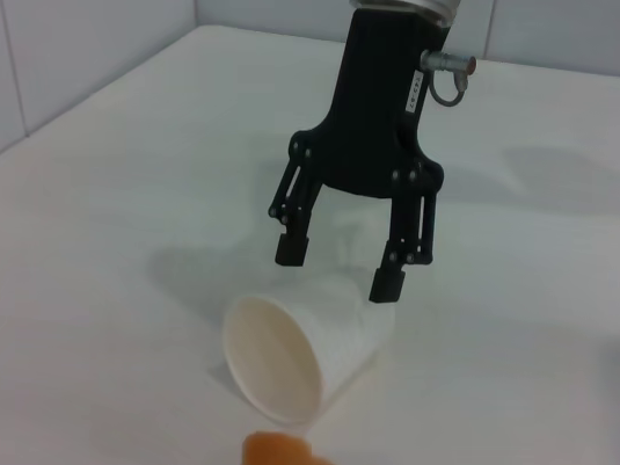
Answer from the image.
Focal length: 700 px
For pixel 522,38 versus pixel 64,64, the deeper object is pixel 522,38.
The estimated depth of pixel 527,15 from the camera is 86.2 cm.
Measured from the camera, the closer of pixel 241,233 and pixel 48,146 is pixel 241,233.
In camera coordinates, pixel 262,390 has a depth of 39.6 cm.
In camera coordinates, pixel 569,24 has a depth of 85.8 cm.
